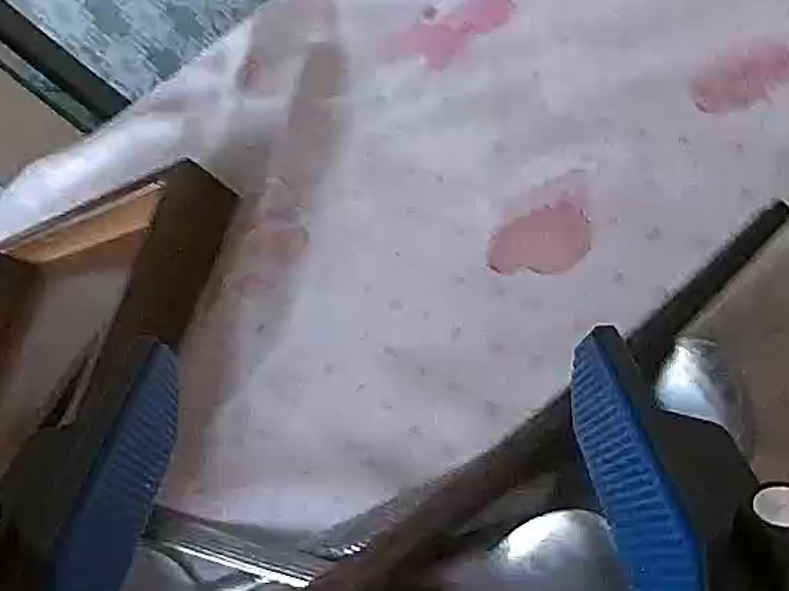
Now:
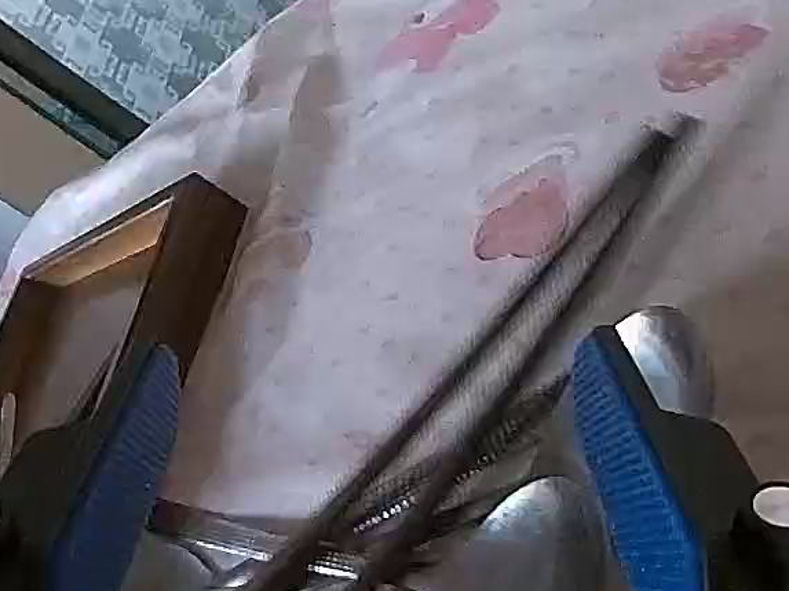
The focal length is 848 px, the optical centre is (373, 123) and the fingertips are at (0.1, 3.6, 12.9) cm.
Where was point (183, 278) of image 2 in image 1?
[170, 267]
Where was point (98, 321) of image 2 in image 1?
[76, 304]
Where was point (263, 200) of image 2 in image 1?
[257, 191]
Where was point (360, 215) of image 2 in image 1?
[361, 214]
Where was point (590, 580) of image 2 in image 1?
out of view
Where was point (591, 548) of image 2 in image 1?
[617, 587]
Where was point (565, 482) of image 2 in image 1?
[588, 516]
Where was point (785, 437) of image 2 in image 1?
out of view
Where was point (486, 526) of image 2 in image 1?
[501, 554]
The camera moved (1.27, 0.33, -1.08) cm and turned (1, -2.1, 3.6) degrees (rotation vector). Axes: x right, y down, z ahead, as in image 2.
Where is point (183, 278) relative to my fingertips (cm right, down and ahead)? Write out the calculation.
In image 1: (170, 267)
Lens distortion: small
With the camera's turn undone = (170, 267) rotated by (-1, 2.1, -3.6) degrees = (212, 293)
Disparity in x = 212 - 183 = 29 px
Pixels from centre = 212 - 373 = -161 px
Depth = (focal length × move right - pixels from centre × move ahead) / disparity = (848 × 1.27 - (-161) × (-1.08)) / 29 = (1076.96 - 173.88) / 29 = 903.08 / 29 = 31.1 cm
Right of the camera ≈ -7.2 cm
Down from the camera ≈ 5.9 cm
From the fingertips = (right, down, depth) - fingertips = (-7.2, 5.9, 31.1) - (0.1, 3.6, 12.9) = (-7.3, 2.3, 18.2) cm
If I closed now, would that point be between the fingertips? no
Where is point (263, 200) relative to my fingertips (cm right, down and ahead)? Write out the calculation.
In image 1: (257, 191)
Lens distortion: small
With the camera's turn undone = (257, 191) rotated by (-1, 2.1, -3.6) degrees = (293, 212)
Disparity in x = 293 - 263 = 30 px
Pixels from centre = 293 - 373 = -80 px
Depth = (focal length × move right - pixels from centre × move ahead) / disparity = (848 × 1.27 - (-80) × (-1.08)) / 30 = (1076.96 - 86.4) / 30 = 990.56 / 30 = 33.0 cm
Right of the camera = (x - centre x) × depth / focal length = (263 - 373) × 33.0 / 848 = -4.3 cm
Down from the camera = (y - centre y) × depth / focal length = (200 - 123) × 33.0 / 848 = 3.0 cm
From the fingertips = (right, down, depth) - fingertips = (-4.3, 3.0, 33.0) - (0.1, 3.6, 12.9) = (-4.4, -0.6, 20.1) cm
If I closed now, would that point be between the fingertips? no
